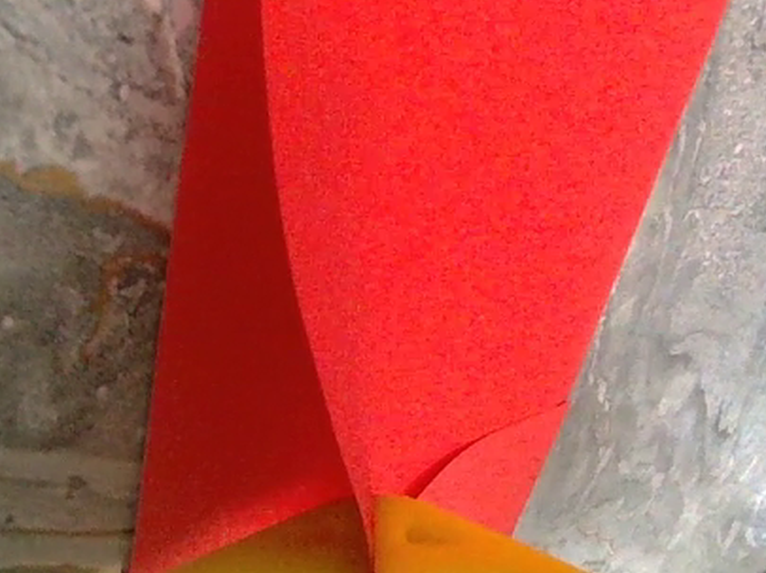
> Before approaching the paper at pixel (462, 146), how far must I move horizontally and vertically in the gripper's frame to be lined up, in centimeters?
Shift 1.2 cm right and 4.4 cm up.
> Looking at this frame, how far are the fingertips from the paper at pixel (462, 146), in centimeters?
My estimate: 5.1 cm.
